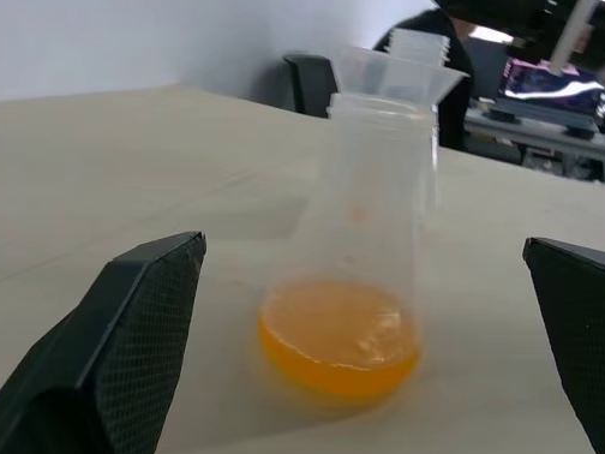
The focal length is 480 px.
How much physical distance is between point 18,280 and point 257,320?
144mm

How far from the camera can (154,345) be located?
2.95 inches

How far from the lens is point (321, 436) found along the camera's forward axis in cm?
20.0

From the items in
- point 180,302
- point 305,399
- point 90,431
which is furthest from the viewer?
point 305,399

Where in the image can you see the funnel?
[394,69]

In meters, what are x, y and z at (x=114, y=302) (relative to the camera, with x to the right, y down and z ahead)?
(-0.026, 0.010, 0.067)

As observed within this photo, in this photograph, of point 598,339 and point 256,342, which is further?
point 256,342

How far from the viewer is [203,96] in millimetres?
853

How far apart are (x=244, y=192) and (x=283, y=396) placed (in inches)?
10.87

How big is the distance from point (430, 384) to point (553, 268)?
0.163 metres

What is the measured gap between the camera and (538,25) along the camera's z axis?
0.276 metres

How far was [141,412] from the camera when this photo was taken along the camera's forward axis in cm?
7.1

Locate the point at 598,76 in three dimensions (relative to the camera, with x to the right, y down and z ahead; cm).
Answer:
(18.9, -9.7, 28.7)

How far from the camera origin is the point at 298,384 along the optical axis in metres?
0.226

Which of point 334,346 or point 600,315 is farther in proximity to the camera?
point 334,346

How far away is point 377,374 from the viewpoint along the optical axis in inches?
8.95

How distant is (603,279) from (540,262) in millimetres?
23

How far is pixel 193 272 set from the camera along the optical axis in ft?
0.322
